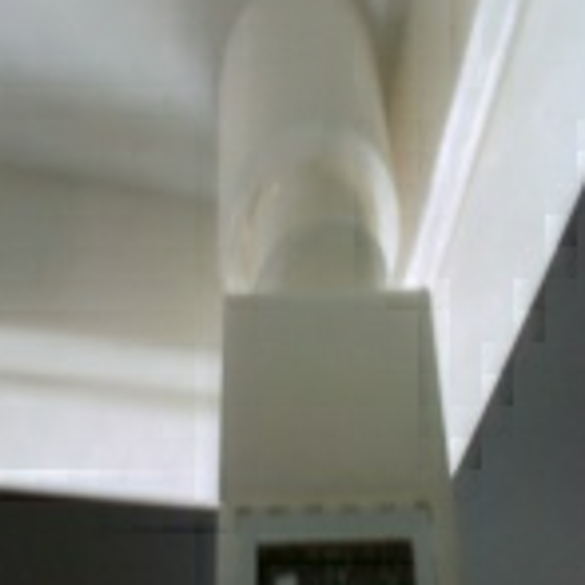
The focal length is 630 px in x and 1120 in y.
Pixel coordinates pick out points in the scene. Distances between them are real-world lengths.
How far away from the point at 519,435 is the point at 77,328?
5.40 inches

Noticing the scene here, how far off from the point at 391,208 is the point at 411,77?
2.0cm

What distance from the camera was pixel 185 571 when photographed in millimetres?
216

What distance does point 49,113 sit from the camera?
5.11 inches

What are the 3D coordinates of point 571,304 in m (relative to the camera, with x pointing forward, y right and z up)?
(0.172, 0.076, -0.002)

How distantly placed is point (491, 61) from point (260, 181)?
3.8cm

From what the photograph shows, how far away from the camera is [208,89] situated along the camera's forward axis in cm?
13.0

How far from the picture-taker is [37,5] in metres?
0.12

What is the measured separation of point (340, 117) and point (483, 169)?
0.03m

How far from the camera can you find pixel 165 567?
0.704 feet

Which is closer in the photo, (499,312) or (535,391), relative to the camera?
(499,312)

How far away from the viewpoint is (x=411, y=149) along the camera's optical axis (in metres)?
0.12

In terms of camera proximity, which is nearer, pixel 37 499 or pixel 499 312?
pixel 499 312

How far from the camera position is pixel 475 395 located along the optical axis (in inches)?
5.51

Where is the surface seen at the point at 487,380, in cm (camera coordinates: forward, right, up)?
(13.7, 4.3, -1.1)

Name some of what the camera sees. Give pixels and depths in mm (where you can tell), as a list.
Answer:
- tray [5, 256]: 126 mm
- leg [332, 495]

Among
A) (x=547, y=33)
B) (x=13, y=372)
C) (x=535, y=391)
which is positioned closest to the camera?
(x=547, y=33)

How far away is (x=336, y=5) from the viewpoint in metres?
0.12
